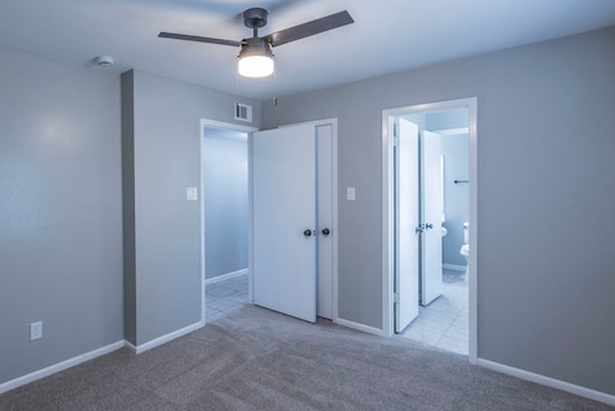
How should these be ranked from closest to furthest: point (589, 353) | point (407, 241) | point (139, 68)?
point (589, 353) → point (139, 68) → point (407, 241)

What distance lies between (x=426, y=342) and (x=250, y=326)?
1.68 metres

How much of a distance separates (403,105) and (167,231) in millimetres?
2435

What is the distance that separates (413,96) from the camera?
3.00m

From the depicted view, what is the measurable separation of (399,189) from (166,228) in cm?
221

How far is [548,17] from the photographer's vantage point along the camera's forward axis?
2046 millimetres

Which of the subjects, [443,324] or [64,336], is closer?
[64,336]

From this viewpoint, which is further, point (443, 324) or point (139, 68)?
point (443, 324)

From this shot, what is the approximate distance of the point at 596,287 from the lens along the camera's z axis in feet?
7.62

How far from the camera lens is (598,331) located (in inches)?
91.9

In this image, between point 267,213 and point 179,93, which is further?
point 267,213

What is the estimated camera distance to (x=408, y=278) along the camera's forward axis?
3.52m

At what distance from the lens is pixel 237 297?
14.6 feet

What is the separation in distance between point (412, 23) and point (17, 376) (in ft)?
12.0

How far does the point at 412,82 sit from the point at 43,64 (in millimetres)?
2960

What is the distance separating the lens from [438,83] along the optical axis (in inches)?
113

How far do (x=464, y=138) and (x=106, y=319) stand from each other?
5.35 meters

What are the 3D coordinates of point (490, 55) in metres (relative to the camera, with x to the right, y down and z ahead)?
(1.39, -1.15, 2.61)

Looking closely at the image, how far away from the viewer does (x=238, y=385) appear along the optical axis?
8.28ft

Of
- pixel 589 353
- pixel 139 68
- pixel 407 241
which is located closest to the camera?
pixel 589 353

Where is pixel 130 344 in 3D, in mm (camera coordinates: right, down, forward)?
(-1569, 1215, 3092)

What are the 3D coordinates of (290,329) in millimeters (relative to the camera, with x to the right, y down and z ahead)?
(-169, 1211, 3466)

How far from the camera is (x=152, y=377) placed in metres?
2.64
